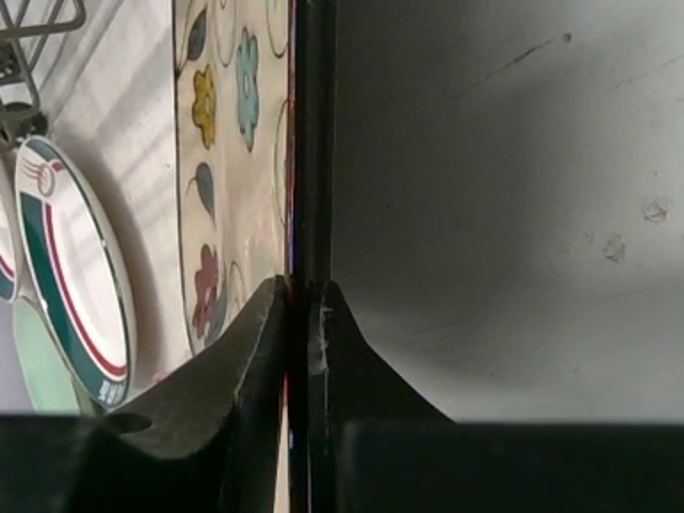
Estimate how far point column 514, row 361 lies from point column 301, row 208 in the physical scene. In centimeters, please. 11.2 centimeters
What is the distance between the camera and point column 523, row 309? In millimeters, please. 209 millimeters
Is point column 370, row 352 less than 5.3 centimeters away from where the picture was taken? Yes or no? no
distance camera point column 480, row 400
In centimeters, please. 23.5 centimeters
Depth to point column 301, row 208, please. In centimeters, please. 13.4 centimeters
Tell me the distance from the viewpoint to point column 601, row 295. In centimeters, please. 18.7 centimeters
